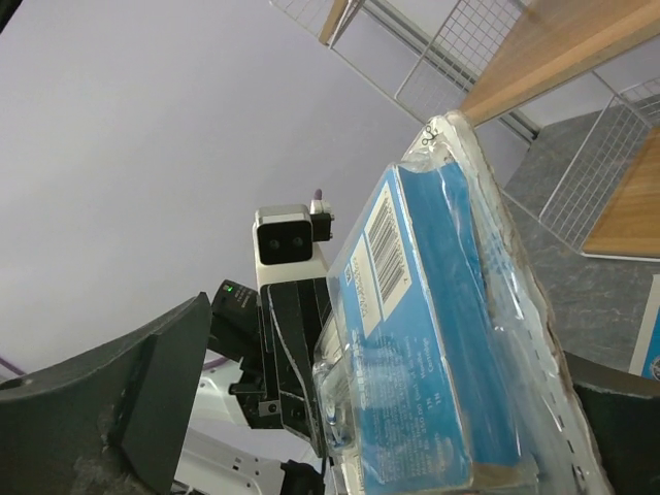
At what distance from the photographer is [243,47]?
773 millimetres

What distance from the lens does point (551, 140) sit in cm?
74.8

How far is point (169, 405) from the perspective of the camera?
0.362ft

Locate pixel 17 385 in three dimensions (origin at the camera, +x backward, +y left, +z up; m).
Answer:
(-0.073, 0.057, -0.025)

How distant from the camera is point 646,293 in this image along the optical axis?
1.344 feet

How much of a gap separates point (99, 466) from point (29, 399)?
25mm

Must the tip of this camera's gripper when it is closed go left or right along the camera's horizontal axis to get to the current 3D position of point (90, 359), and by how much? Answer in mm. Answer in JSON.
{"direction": "left", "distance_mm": 51}

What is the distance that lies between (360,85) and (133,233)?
53.7 centimetres

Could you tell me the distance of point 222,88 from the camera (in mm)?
776

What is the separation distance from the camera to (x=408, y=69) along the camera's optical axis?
0.819 metres

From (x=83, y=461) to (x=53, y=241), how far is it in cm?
84.9

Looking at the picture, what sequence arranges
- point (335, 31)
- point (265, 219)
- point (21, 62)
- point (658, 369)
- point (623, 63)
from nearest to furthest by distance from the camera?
point (265, 219), point (658, 369), point (335, 31), point (623, 63), point (21, 62)

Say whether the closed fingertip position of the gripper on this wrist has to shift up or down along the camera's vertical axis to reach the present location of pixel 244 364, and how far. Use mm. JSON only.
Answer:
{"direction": "down", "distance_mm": 90}

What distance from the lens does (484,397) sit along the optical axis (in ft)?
0.217

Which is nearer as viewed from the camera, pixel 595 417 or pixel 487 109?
pixel 595 417

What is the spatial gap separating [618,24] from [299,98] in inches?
24.55

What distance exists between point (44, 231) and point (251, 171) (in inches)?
16.08

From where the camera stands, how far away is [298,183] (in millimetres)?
816

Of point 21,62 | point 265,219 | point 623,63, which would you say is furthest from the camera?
point 21,62

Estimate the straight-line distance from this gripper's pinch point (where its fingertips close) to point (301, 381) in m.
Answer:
0.112

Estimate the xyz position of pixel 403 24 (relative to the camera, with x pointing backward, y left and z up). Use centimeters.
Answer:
(-78.8, -14.9, 44.1)

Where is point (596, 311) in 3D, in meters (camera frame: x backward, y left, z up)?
(-0.448, -0.301, -0.071)

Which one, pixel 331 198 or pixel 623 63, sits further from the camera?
pixel 331 198

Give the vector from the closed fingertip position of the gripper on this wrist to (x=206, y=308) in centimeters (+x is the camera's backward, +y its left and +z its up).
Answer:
(0.3, 4.2, -0.1)

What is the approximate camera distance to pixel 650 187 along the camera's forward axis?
465 mm

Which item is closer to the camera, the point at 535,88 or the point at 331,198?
the point at 535,88
